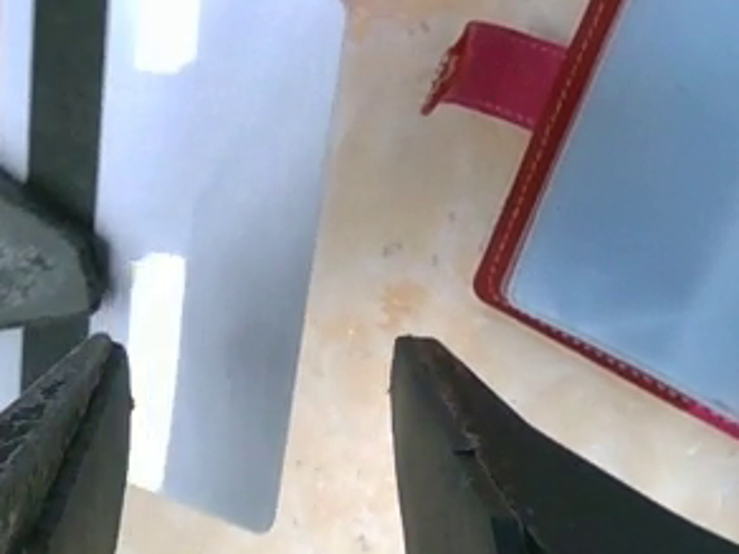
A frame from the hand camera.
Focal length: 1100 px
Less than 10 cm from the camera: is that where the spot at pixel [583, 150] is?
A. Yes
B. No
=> B.
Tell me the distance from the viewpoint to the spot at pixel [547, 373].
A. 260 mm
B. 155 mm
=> A.
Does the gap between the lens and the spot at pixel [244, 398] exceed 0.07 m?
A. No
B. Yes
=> B.
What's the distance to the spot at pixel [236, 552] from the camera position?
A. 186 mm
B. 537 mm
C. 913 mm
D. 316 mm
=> D.
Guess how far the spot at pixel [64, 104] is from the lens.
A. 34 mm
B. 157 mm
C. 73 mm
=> B.
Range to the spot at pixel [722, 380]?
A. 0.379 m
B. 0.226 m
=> B.
